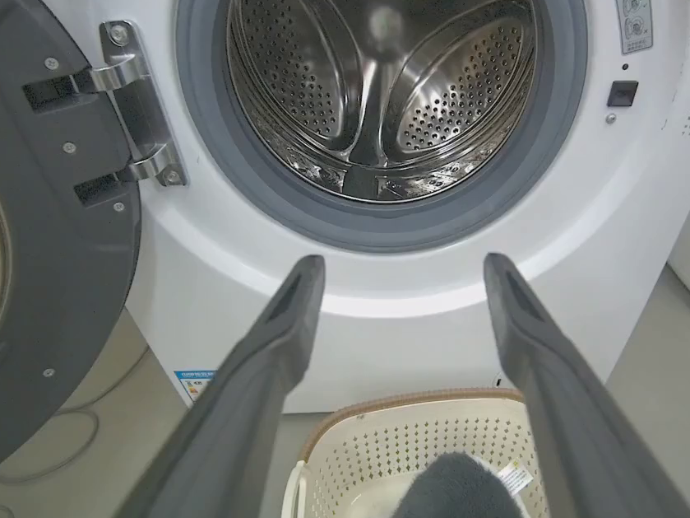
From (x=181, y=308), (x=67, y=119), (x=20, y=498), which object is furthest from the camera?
(x=20, y=498)

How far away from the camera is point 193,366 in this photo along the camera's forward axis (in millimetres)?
572

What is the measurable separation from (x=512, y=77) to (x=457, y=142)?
0.313ft

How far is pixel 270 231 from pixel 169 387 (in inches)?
17.44

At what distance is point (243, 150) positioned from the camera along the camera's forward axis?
1.307 ft

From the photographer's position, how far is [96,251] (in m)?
0.366

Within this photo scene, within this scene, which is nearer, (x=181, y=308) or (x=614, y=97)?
(x=614, y=97)

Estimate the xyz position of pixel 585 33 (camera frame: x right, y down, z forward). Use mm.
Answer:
(192, -182, 288)

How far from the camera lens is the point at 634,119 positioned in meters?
0.324

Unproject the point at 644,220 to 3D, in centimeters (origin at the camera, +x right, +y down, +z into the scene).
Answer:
(30.2, -3.8, 36.4)

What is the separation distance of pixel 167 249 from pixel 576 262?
1.420 ft

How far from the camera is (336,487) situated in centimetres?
52.5

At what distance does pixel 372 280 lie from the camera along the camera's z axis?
476 mm

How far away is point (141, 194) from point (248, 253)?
11.6 centimetres

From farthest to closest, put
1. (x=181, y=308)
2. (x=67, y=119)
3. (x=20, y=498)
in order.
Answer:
(x=20, y=498) > (x=181, y=308) > (x=67, y=119)

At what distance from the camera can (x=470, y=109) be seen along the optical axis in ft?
1.389

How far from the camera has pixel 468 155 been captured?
1.433 feet

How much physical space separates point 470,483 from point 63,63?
0.513 m

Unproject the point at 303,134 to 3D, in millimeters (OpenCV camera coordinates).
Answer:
(-50, -148, 488)

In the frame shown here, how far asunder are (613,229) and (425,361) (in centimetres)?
28.2

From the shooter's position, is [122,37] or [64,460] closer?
[122,37]

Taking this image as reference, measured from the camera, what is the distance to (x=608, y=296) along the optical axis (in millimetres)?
433
